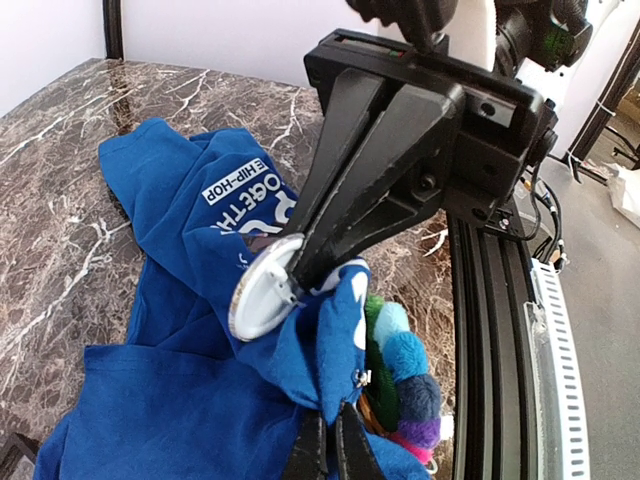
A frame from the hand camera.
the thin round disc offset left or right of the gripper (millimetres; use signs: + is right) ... -19
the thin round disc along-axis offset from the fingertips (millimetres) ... 30
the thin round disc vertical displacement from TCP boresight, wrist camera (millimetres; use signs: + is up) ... 24
